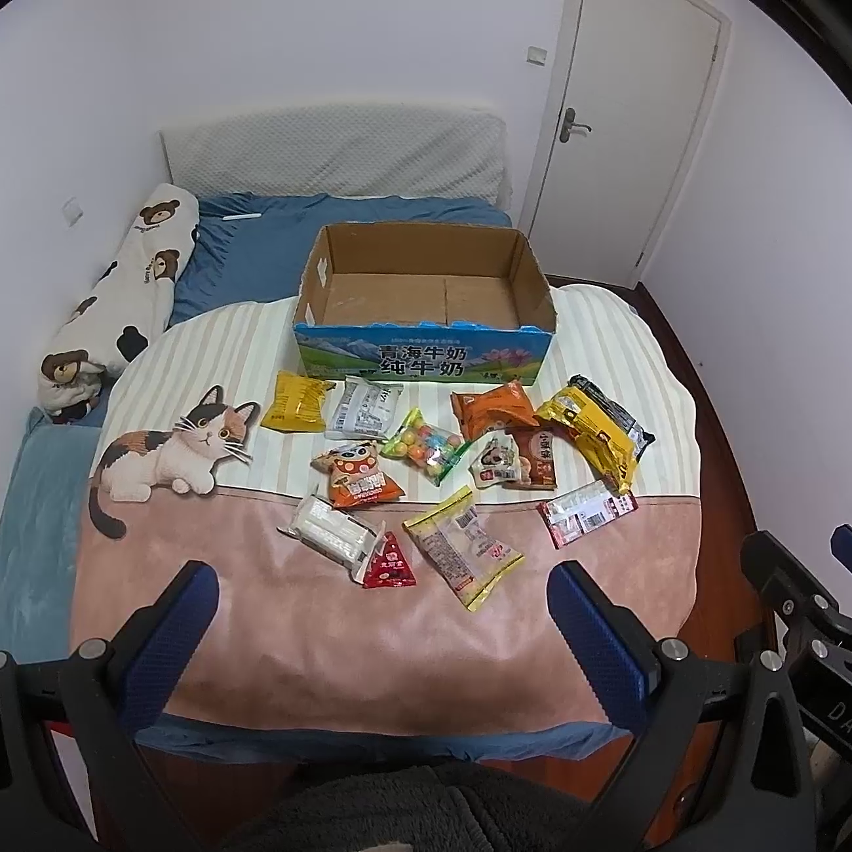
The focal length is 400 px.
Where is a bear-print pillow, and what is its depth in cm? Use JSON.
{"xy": [122, 302], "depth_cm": 99.4}
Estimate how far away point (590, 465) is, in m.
0.483
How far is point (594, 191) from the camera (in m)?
1.532
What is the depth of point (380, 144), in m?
1.346
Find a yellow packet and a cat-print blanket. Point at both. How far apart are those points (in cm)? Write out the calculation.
Yellow packet: at (296, 410), depth ~ 51.2 cm
Cat-print blanket: at (312, 643), depth ~ 40.6 cm
Gap across the image ~ 26.8 cm
Depth gap = 51.2 - 40.6 = 10.6 cm
Straight-line distance = sqrt(gap across the image**2 + depth gap**2) = sqrt(26.8**2 + 10.6**2) = 28.8 cm
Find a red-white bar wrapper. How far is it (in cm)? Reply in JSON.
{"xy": [586, 513], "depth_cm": 45.2}
